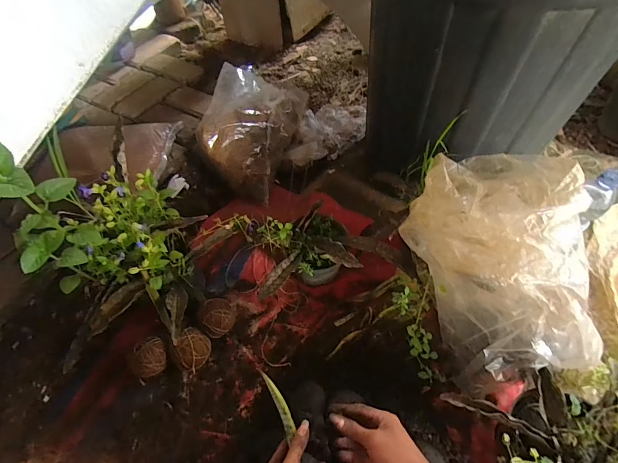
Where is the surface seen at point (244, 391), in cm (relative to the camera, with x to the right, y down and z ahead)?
(-11.6, 28.7, 61.9)

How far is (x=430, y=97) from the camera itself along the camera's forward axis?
0.607 meters

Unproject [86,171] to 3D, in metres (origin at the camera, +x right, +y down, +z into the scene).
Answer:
(-0.525, -0.142, 0.797)

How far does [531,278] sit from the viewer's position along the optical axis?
452 mm

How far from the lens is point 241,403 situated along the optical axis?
1.997ft

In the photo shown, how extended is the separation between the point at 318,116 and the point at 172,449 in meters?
0.868

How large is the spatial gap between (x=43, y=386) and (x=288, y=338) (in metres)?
0.488

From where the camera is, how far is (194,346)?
60.4 centimetres

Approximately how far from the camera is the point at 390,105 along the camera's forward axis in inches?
27.31

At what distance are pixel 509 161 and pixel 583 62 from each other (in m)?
0.163

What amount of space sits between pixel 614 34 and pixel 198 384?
83.3 centimetres

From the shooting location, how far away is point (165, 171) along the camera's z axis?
2.931 feet

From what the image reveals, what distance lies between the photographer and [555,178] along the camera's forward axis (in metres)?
0.528

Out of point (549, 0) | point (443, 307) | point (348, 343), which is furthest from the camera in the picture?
point (348, 343)

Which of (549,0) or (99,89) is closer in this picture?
(549,0)

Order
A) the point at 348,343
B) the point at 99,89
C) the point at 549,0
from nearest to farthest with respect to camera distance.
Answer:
the point at 549,0
the point at 348,343
the point at 99,89

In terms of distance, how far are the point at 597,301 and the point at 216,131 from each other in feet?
2.847

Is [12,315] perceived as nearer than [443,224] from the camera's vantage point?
No

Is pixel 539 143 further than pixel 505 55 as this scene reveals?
Yes

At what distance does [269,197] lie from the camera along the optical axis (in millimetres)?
884

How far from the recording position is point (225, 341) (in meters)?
0.663

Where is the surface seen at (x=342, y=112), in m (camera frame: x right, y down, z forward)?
(0.094, -0.338, 0.997)

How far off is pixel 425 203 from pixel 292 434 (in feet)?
1.250
